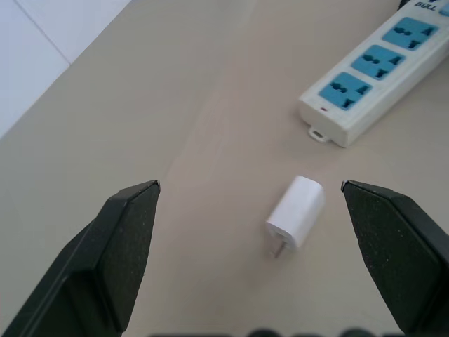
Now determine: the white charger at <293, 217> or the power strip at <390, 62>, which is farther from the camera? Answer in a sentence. Of the white charger at <293, 217> and the power strip at <390, 62>, the one with the larger depth is the power strip.
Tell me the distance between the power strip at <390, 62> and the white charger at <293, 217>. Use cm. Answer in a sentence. As the crow flies, the power strip at <390, 62> to the white charger at <293, 217> is 17.8 cm.
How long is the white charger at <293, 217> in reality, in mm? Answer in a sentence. Measured along its longest side, the white charger at <293, 217> is about 64 mm.
